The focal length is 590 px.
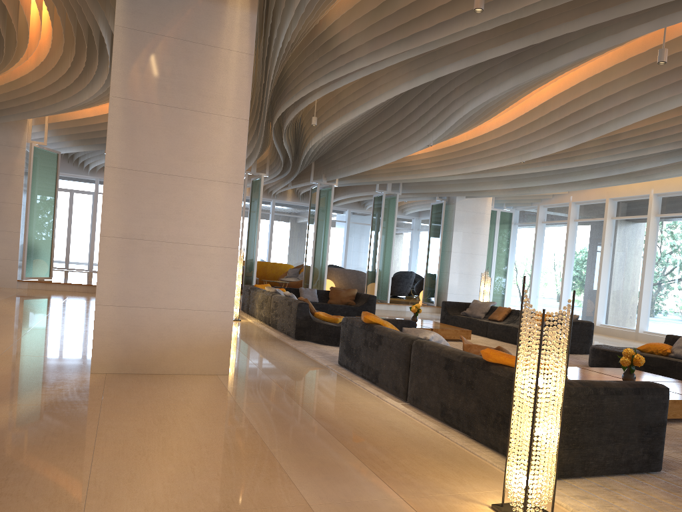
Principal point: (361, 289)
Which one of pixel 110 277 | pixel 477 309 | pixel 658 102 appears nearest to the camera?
pixel 110 277

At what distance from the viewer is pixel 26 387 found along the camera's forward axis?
468cm

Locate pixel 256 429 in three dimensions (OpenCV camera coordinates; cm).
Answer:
(-72, 96, 405)

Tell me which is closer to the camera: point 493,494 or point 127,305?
point 493,494

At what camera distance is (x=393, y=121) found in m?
10.9

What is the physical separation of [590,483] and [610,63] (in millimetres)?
5804

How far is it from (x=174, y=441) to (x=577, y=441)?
244 cm

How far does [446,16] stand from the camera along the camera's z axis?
562 centimetres

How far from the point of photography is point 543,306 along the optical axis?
17661mm

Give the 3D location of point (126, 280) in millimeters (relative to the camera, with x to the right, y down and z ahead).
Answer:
(-2157, -90, 5431)

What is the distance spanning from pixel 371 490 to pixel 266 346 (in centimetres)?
506

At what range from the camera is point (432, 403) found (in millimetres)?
4739

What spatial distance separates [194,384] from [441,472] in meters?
2.67

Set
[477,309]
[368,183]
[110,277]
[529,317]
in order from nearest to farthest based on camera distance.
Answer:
1. [529,317]
2. [110,277]
3. [477,309]
4. [368,183]

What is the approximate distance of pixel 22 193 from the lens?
1369cm

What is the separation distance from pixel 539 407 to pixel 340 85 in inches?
236

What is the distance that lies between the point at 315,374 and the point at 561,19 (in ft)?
13.8

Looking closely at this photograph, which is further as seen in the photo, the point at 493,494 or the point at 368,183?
the point at 368,183

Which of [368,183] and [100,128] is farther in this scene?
[368,183]

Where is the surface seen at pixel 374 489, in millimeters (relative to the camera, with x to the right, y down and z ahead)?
(70, 1059, 3148)

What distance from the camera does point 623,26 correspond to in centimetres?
553

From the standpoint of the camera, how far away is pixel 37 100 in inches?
430

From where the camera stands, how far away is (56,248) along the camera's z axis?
20.6 m
